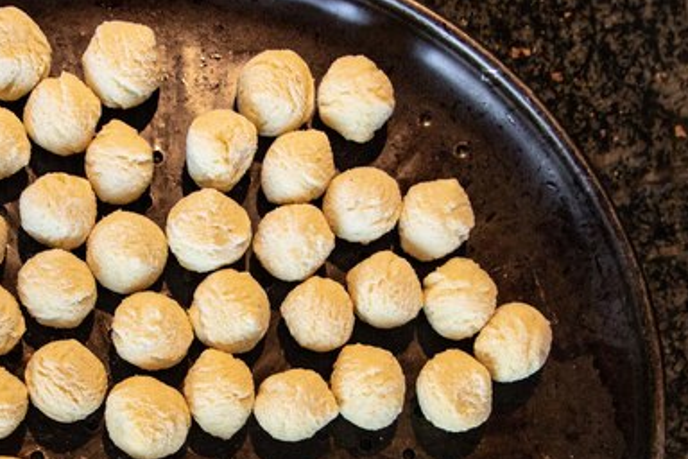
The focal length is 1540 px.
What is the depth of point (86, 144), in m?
0.491
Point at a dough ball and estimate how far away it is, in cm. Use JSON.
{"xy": [8, 52], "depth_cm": 48.0}
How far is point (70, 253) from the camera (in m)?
0.485
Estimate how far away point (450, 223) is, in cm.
48.6
